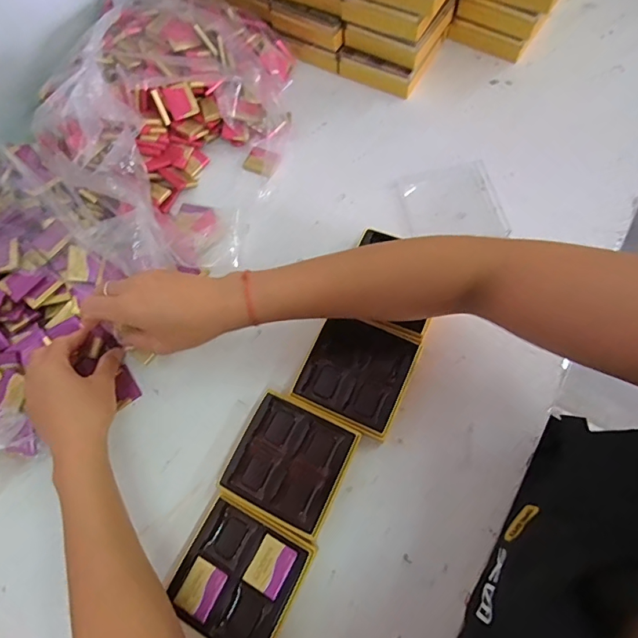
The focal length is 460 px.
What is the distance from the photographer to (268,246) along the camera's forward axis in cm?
53.4

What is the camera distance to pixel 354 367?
445 millimetres

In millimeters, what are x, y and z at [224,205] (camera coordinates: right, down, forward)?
(-113, -137, 550)

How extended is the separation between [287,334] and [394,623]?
0.875ft

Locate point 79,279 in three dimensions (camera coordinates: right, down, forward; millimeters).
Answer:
(-258, -43, 491)

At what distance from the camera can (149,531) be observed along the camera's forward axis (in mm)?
411

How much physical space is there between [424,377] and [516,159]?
0.29 metres

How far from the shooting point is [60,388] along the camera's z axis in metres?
0.39

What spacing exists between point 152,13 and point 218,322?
0.45 meters

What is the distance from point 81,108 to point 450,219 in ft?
1.30

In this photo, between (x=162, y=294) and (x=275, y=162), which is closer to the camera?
(x=162, y=294)

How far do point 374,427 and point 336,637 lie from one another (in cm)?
17.4

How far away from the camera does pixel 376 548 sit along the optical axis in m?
0.40

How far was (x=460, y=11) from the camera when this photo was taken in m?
0.58

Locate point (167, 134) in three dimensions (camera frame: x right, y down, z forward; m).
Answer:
(-0.184, -0.225, 0.555)

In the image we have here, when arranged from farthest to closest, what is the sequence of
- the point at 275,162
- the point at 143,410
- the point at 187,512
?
the point at 275,162 > the point at 143,410 > the point at 187,512

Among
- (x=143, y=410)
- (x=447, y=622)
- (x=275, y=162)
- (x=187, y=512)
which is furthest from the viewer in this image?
(x=275, y=162)

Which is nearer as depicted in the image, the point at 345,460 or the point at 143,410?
the point at 345,460

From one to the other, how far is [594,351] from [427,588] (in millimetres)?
238

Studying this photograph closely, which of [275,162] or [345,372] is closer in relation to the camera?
[345,372]

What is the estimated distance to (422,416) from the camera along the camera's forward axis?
44.1 centimetres

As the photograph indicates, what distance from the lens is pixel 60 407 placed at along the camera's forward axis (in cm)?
38.1

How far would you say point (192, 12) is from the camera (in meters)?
0.58
